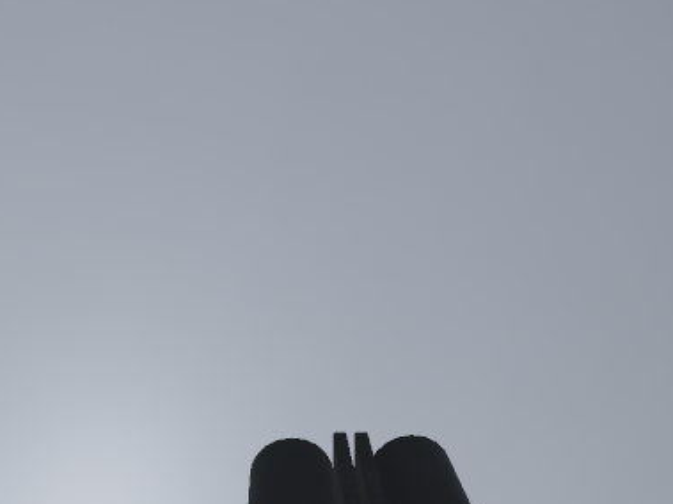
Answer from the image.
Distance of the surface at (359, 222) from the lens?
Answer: 20.8 centimeters.
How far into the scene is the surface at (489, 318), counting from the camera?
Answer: 21.8 centimeters.
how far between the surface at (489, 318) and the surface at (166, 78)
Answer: 11.0 centimeters.
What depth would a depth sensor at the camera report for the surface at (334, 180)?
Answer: 20.4 centimeters.
